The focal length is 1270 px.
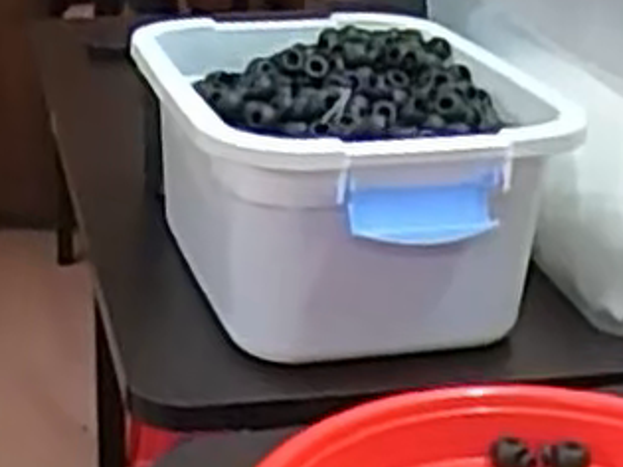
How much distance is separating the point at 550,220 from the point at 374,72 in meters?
0.12

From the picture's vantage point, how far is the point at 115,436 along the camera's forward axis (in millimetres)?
1440

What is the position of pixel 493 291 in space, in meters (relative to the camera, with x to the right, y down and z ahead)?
(0.087, 0.028, 0.629)

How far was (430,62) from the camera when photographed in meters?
0.70

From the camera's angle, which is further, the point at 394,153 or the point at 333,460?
the point at 394,153

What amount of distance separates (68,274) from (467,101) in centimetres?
176.4

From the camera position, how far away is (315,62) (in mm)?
671

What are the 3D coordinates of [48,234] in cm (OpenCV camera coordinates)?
(-50.5, 0.3, 240.6)

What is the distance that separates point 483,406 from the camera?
552 millimetres

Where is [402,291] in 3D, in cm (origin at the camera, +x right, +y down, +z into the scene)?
(4.3, 2.8, 61.3)

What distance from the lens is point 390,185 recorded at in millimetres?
578

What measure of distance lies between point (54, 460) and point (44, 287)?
0.45 metres

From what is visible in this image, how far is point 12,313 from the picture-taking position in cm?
223.5

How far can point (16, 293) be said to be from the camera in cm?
227.6

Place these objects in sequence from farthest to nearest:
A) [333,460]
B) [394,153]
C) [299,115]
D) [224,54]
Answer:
[224,54]
[299,115]
[394,153]
[333,460]

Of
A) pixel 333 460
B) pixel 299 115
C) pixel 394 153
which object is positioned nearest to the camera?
pixel 333 460

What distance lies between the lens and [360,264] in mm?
598

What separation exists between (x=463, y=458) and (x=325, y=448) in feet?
0.23

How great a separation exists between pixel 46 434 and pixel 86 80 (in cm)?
95.6

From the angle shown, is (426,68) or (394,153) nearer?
(394,153)

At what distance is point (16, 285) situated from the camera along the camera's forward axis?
90.39 inches

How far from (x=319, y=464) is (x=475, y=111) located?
229 millimetres

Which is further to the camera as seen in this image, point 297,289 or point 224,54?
point 224,54
